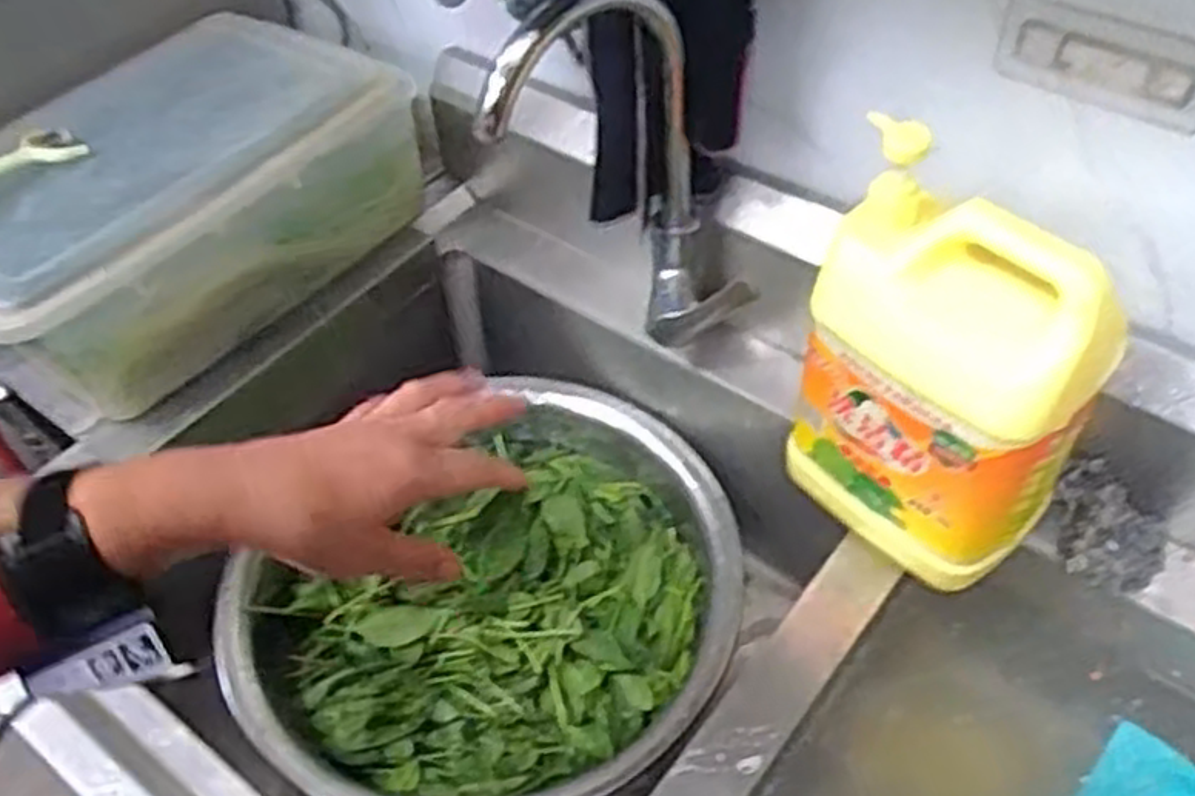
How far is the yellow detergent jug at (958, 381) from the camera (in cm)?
74.0
